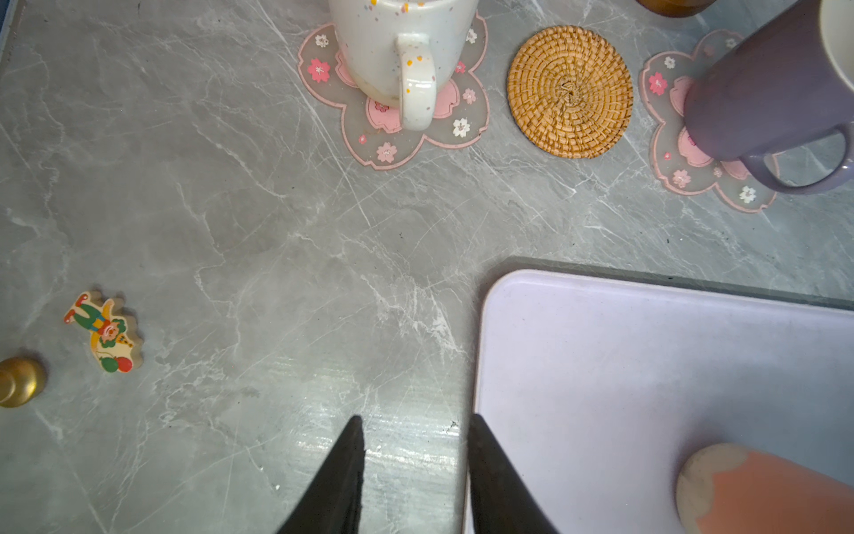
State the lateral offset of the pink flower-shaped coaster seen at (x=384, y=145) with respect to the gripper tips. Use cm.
Left 2.6 centimetres.
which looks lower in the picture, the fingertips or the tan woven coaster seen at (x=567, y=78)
The fingertips.
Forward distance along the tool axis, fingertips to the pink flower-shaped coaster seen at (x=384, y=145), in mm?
~183 millimetres.
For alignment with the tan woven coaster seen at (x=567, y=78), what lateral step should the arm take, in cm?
Right 12.5 centimetres.
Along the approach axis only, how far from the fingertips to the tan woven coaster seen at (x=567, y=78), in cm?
~22.3 centimetres.
